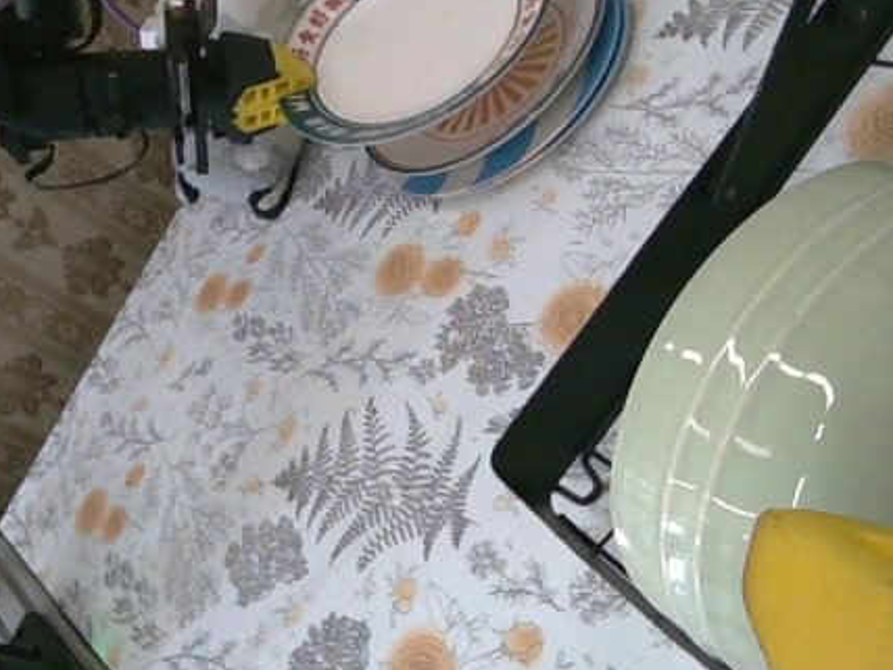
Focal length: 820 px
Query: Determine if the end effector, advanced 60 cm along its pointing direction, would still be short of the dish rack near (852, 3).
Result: no
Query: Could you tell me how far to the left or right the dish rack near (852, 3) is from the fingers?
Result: right 21.9 cm
